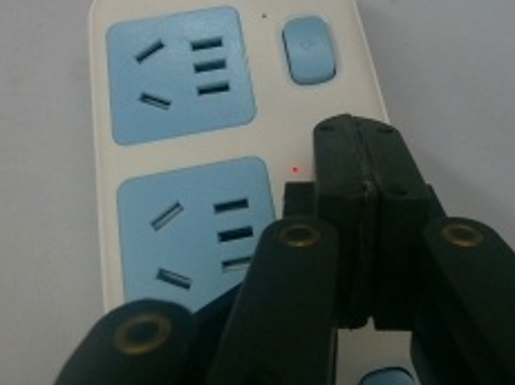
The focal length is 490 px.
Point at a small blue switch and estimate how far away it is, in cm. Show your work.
Position in the image: (312, 48)
Edge pixels: (288, 54), (332, 46)
Apparent span = sqrt((332 - 288)^2 + (54 - 46)^2) = 45 px
Real span: about 1.1 cm
Depth = focal length * real span / apparent span = 490 * 1.1 / 45 = 12.0 cm
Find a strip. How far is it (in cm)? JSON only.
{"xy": [218, 119], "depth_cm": 11.7}
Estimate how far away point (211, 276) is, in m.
0.105
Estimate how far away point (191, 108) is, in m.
0.118
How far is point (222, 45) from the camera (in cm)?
12.7
